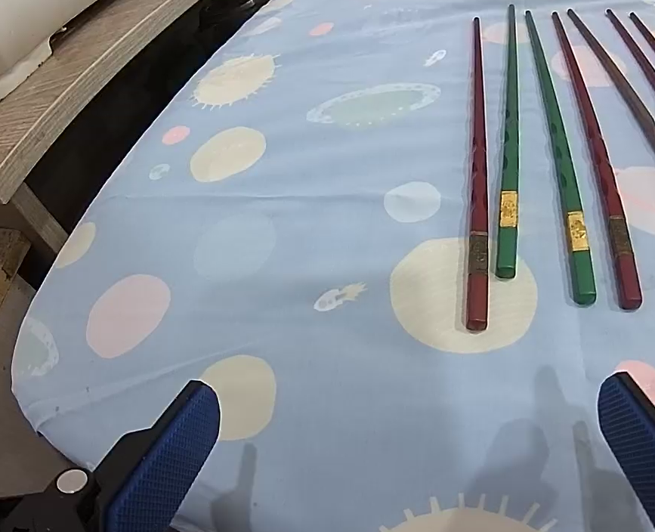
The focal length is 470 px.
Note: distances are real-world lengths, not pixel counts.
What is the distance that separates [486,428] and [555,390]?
2.6 cm

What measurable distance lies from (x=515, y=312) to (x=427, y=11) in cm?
26.1

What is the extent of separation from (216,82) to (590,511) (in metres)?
0.340

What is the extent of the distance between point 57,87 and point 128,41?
0.199 feet

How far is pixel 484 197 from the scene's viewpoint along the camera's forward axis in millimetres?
186

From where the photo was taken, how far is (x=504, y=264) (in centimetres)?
16.3

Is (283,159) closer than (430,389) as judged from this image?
No

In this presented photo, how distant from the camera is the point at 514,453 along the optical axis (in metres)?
0.125

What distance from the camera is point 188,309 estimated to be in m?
0.198

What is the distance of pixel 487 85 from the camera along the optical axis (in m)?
0.235

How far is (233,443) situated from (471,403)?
3.26 inches

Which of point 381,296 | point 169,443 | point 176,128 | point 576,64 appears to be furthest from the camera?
point 176,128

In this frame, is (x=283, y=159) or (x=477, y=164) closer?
(x=477, y=164)

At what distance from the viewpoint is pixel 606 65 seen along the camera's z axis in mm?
218

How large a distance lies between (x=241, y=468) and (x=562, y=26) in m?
0.315

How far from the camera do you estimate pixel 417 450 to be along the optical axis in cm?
13.6

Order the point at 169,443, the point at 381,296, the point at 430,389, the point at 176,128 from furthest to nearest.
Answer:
1. the point at 176,128
2. the point at 381,296
3. the point at 430,389
4. the point at 169,443

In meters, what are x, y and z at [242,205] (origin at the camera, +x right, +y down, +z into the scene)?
(-0.043, -0.029, 0.229)

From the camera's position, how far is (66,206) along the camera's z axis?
0.588 m

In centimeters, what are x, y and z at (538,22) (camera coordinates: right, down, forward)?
(14.0, -16.9, 26.5)

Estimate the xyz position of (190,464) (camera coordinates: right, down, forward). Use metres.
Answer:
(-0.034, 0.047, 0.100)

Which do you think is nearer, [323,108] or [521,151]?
[521,151]

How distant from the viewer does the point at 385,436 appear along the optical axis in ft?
0.466
